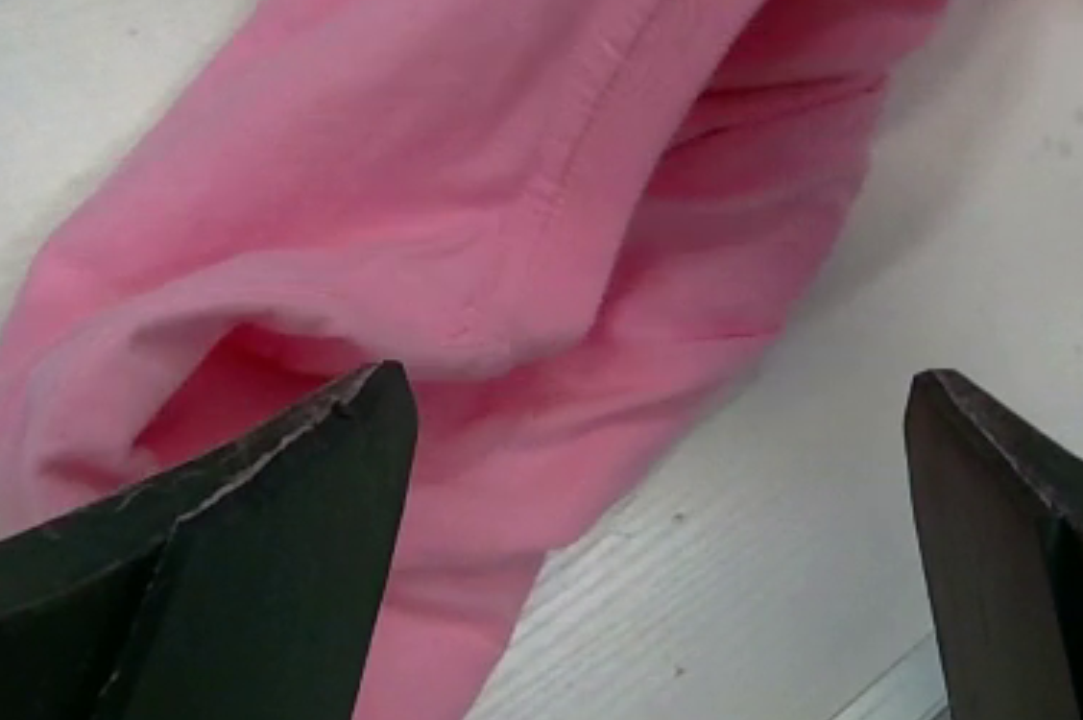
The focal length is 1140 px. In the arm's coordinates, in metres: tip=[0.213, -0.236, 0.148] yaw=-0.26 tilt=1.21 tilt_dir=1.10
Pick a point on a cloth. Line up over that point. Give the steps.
Cloth: pixel (528, 139)
Spot straight below the gripper: (427, 457)
Offset right in the picture ≈ 0.009 m
Offset up in the picture ≈ 0.063 m
Picture right, in the arm's axes = (cos(yaw), sin(yaw)) = (cos(-0.26), sin(-0.26)) = (0.966, -0.257)
Picture up, in the arm's axes = (-sin(yaw), cos(yaw)) = (0.257, 0.966)
Move = offset right × picture right + offset up × picture up = 0.009 × (0.966, -0.257) + 0.063 × (0.257, 0.966) = (0.025, 0.059) m
Goal = tip + move = (0.213, -0.236) + (0.025, 0.059) = (0.238, -0.177) m
Distance to move = √(0.025² + 0.059²) = 0.064 m
Lined up before the move (within 0.02 m)? 0.064 ≥ 0.02, so no
